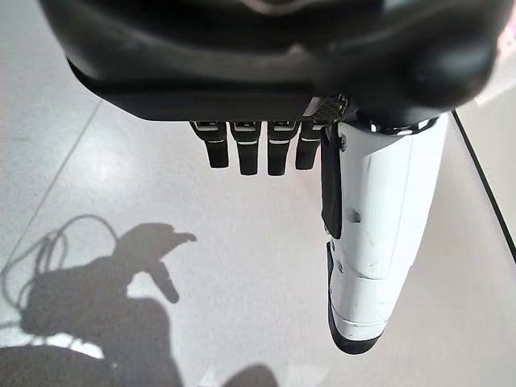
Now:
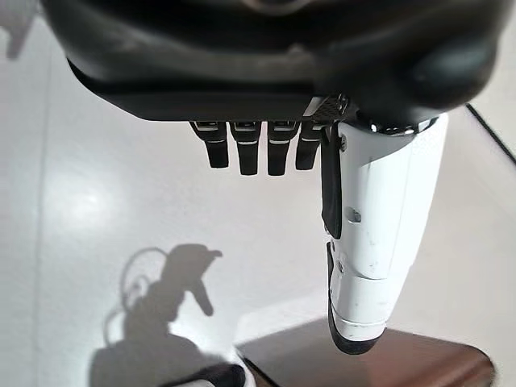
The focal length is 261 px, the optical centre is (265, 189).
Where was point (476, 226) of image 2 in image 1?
[483, 356]
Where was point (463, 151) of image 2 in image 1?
[490, 272]
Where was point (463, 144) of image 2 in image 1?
[491, 264]
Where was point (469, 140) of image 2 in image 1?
[498, 263]
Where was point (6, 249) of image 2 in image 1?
[14, 172]
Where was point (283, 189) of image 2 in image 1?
[309, 233]
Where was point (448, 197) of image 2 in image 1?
[464, 313]
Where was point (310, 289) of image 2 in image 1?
[299, 354]
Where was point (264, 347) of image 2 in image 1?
out of view
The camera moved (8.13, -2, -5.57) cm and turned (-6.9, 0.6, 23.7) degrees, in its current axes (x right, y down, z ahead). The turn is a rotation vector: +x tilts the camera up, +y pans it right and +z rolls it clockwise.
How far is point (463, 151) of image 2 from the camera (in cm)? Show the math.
Match in image 1: (490, 272)
Lens distortion: small
Corrected for the turn = (490, 272) rotated by (6.9, -0.6, -23.7) degrees = (491, 145)
Disparity in x = 491 - 463 = 28 px
Pixels from centre = 491 - 265 = 226 px
Depth = (focal length × move right - pixels from centre × move ahead) / disparity = (261 × 8.13 - 226 × (-5.57)) / 28 = (2121.93 - (-1258.82)) / 28 = 3380.75 / 28 = 120.7 cm
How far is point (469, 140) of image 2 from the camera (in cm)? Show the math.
Match in image 1: (498, 263)
Lens distortion: small
Corrected for the turn = (498, 263) rotated by (6.9, -0.6, -23.7) degrees = (496, 134)
Disparity in x = 496 - 469 = 27 px
Pixels from centre = 496 - 265 = 231 px
Depth = (focal length × move right - pixels from centre × move ahead) / disparity = (261 × 8.13 - 231 × (-5.57)) / 27 = (2121.93 - (-1286.67)) / 27 = 3408.6 / 27 = 126.2 cm
